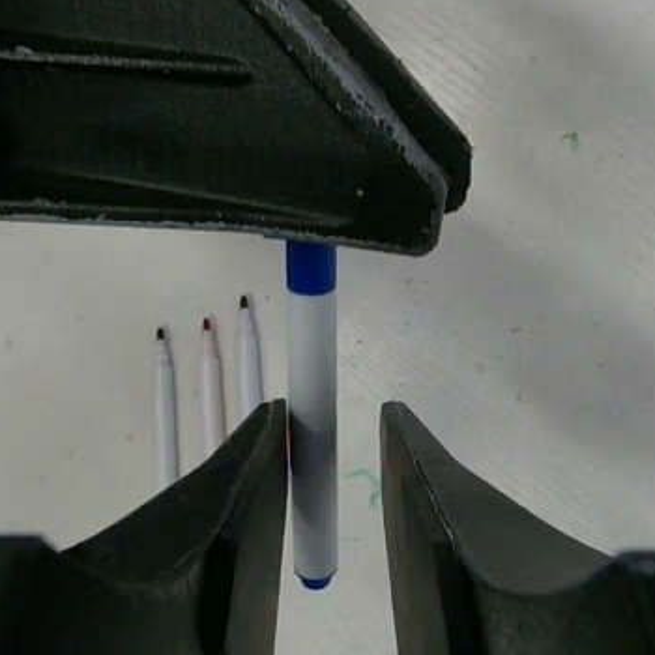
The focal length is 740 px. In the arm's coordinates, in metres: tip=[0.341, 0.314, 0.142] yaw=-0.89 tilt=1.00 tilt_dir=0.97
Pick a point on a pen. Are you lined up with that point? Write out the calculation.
Pen: pixel (309, 261)
Going straight down, the gripper lands at: (331, 381)
Offset right in the image ≈ 0.006 m (measured parallel to the ground, though from here the point appears left of the landing spot)
Offset up in the image ≈ 0.022 m
Image right, in the arm's axes = (cos(yaw), sin(yaw)) = (cos(-0.89), sin(-0.89)) = (0.629, -0.777)
Image up, in the arm's axes = (-sin(yaw), cos(yaw)) = (0.777, 0.629)
Move = offset right * image right + offset up * image up = 0.006 * (0.629, -0.777) + 0.022 * (0.777, 0.629) = (0.021, 0.009) m
New position = tip + move = (0.341, 0.314) + (0.021, 0.009) = (0.362, 0.323) m
Length of the move = sqrt(0.021^2 + 0.009^2) = 0.023 m
Lined up (within 0.02 m)? 0.023 >= 0.02, so no
